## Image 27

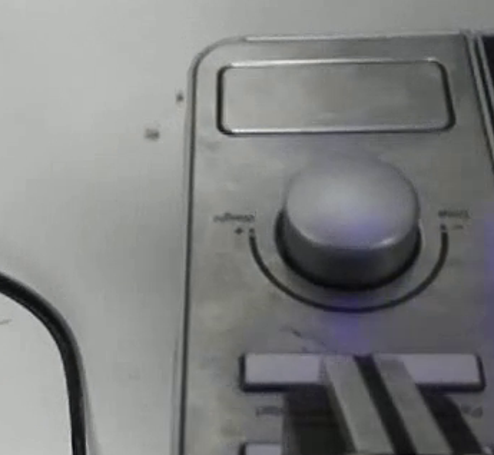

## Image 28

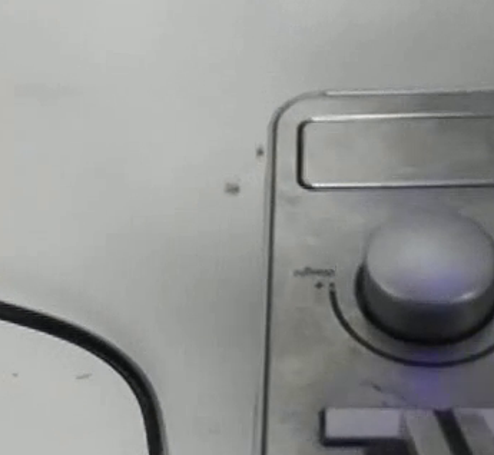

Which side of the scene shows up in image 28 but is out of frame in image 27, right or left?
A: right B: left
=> B
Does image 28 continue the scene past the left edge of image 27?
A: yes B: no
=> A
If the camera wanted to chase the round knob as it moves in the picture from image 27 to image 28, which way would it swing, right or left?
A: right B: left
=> A
